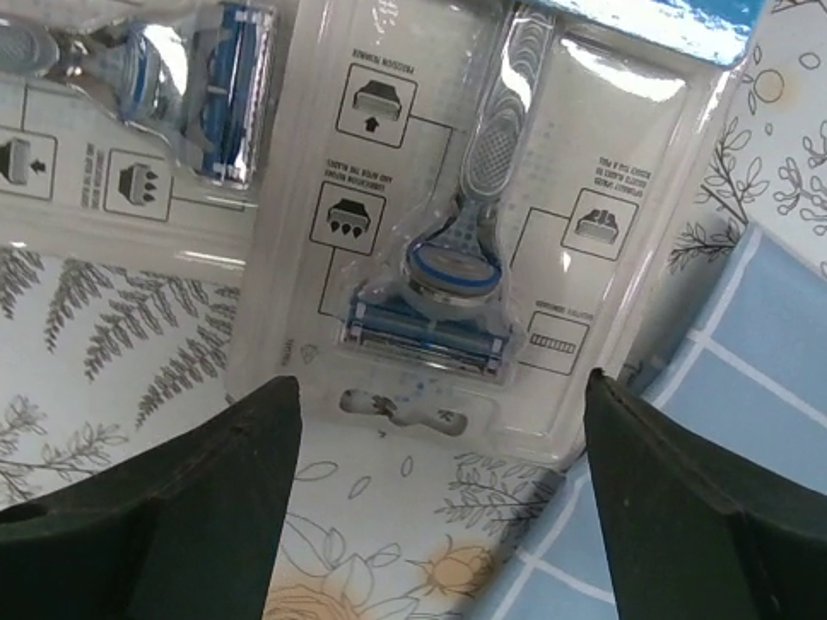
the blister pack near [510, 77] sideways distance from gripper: Right 1.5 cm
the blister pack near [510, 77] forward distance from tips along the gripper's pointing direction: 5.0 cm
